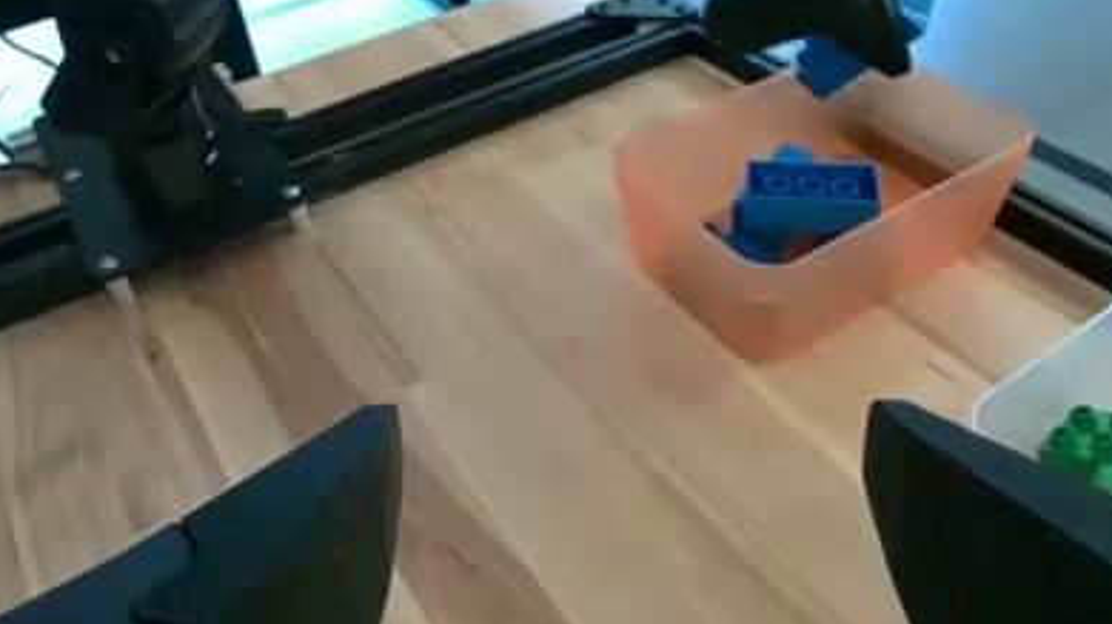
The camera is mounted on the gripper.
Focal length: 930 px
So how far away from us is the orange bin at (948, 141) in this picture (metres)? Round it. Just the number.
0.50
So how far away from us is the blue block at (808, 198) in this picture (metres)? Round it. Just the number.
0.45
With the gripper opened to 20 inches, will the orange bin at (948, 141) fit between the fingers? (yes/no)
yes
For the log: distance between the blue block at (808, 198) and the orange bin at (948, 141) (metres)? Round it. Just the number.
0.11
